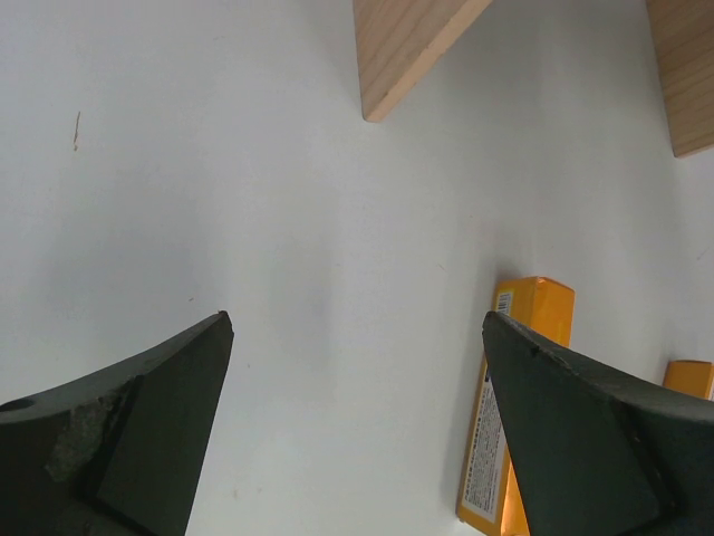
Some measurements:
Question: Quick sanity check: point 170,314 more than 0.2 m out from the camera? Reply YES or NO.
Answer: YES

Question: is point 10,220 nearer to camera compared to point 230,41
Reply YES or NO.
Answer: YES

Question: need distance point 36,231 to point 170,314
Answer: 0.088 m

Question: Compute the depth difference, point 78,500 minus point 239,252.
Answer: -0.222 m

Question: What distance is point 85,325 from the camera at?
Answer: 0.253 m

